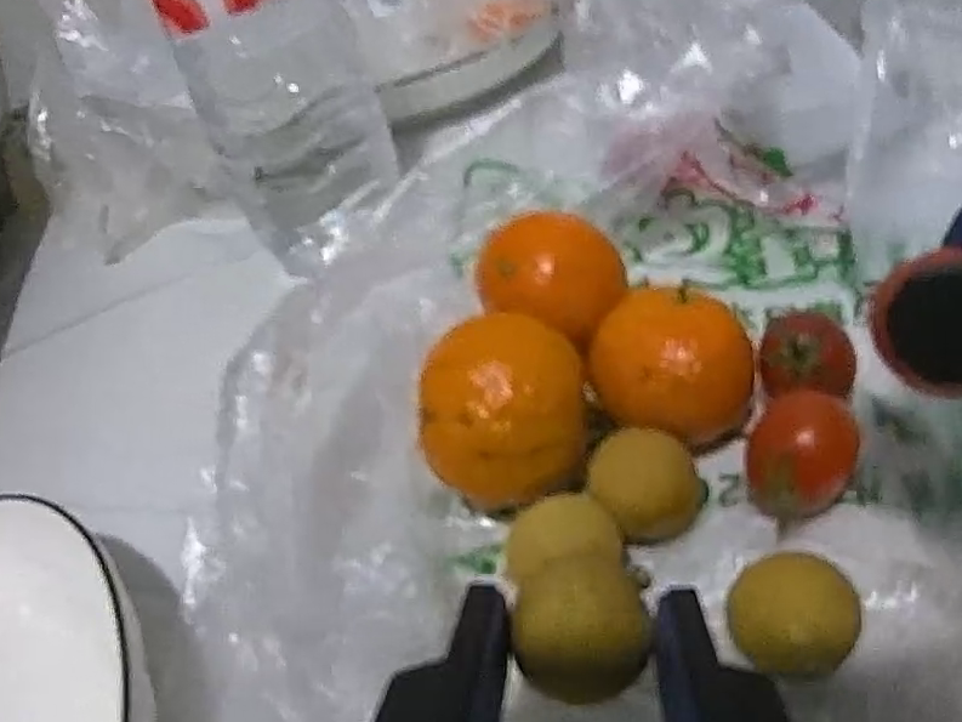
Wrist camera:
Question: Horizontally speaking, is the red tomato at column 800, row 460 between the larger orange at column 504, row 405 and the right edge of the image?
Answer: yes

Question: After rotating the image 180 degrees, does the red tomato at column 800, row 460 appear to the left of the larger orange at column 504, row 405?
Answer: yes

